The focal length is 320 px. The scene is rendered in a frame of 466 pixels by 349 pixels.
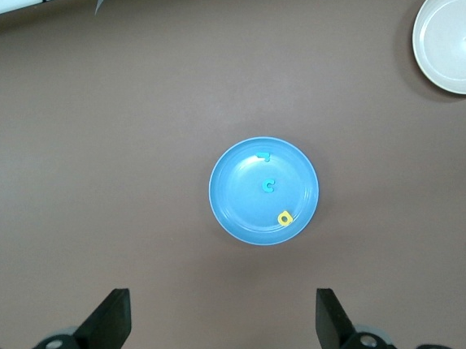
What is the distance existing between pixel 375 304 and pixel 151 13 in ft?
2.265

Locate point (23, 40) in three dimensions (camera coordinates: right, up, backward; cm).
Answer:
(-39.7, 25.5, -60.9)

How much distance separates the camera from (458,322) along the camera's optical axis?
1.883 ft

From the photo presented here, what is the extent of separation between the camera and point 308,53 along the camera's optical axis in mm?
565

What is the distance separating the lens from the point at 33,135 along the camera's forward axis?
62.2cm

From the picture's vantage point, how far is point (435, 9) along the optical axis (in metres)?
0.535

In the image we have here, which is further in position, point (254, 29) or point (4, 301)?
point (4, 301)

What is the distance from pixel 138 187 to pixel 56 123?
0.201 m

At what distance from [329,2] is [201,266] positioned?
0.540 meters

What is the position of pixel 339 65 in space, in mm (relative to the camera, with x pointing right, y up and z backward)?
(193, 198, -562)

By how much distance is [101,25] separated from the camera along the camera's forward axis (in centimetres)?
59.4

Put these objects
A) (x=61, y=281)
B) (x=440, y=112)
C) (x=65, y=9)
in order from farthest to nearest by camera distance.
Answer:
(x=61, y=281) → (x=65, y=9) → (x=440, y=112)

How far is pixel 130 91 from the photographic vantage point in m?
0.598

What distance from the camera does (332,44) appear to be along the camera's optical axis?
0.560 meters

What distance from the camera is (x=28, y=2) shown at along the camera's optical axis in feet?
1.821

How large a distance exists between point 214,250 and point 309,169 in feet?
0.774

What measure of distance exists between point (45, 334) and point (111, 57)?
1.872 ft

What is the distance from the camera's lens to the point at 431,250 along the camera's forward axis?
1.869 ft

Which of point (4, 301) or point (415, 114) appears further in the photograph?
point (4, 301)

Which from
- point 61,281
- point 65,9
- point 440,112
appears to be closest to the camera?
point 440,112

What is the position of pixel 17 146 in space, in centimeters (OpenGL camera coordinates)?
(-42.0, 5.5, -62.6)

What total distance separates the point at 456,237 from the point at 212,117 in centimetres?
50.4
